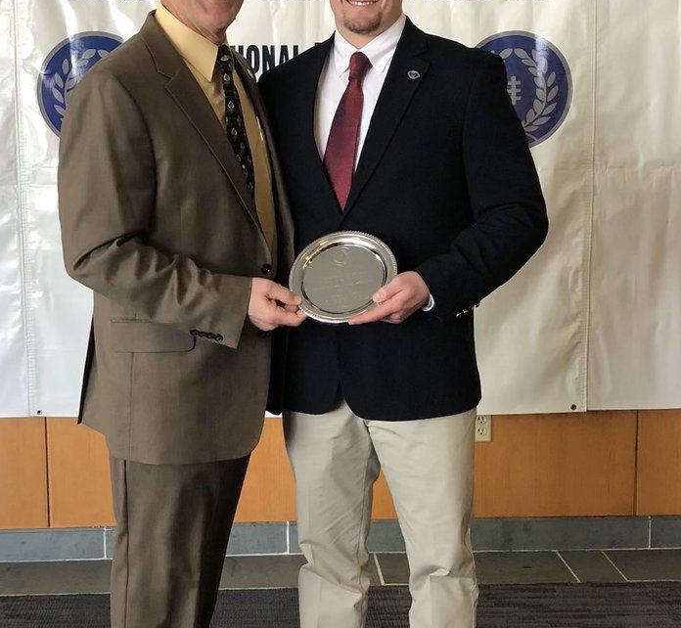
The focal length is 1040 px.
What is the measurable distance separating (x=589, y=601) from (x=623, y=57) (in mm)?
1716

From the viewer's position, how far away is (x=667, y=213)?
3490mm

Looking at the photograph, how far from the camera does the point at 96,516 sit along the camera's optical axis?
3573 millimetres

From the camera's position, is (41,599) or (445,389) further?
(41,599)

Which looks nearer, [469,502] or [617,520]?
[469,502]

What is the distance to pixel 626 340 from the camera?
3540 millimetres

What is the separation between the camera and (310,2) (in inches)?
130

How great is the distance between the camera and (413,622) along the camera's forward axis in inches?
86.0

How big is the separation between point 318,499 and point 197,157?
0.77 metres

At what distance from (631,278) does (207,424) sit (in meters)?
2.00

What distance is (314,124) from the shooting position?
6.94 ft

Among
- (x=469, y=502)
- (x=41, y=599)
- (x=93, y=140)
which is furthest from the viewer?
(x=41, y=599)

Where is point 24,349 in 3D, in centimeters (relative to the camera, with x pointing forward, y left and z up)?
(338, 104, -12)

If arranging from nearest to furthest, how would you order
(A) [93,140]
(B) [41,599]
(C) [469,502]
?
(A) [93,140], (C) [469,502], (B) [41,599]

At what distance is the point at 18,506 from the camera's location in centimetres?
354

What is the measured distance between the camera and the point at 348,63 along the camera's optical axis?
209 centimetres

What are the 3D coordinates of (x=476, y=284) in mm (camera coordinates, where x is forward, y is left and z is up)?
(1982, -257, 56)

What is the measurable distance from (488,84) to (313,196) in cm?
41

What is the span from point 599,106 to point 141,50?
6.31 ft

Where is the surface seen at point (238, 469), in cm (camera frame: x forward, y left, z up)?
(213, 21, -32)

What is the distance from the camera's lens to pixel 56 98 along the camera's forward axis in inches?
129

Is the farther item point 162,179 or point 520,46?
point 520,46

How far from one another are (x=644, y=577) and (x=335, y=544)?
1.59 m
